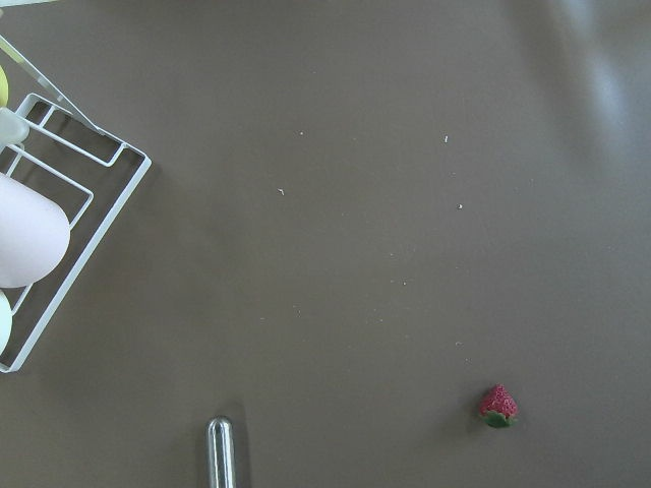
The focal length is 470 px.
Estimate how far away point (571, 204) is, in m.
0.477
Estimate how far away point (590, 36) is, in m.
0.512
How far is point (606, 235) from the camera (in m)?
0.474
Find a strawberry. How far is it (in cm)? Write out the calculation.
Pixel: (498, 409)
Edges: (484, 419), (511, 398)
Size in the image = sqrt((511 - 484)**2 + (419 - 398)**2) = 34 px
True size ~ 3.1 cm
Distance from the camera = focal length * true size / size in the image = 470 * 3.1 / 34 = 42.9 cm
